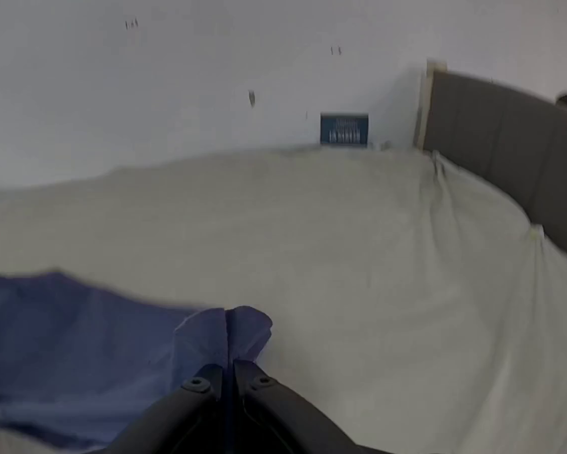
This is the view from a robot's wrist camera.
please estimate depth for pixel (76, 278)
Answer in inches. 14.0
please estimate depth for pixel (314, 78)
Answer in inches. 33.1
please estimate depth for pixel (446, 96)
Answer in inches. 29.6
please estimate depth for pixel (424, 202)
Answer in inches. 22.5
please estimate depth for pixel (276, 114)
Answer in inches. 34.6
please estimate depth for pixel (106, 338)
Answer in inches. 10.4
